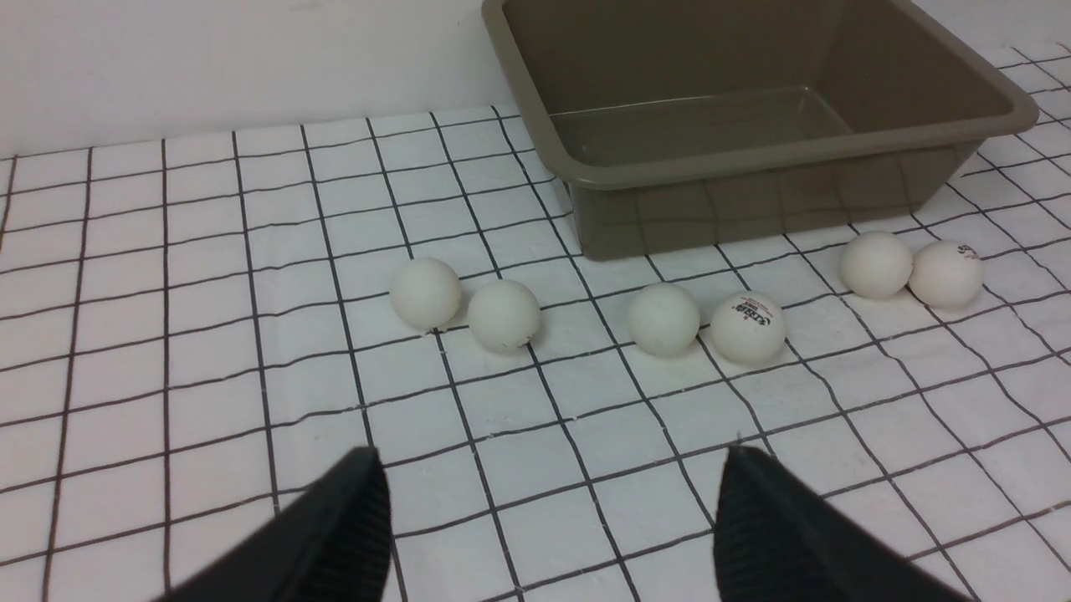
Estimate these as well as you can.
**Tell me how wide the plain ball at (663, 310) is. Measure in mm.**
39 mm

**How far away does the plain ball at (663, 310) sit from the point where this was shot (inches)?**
16.2 in

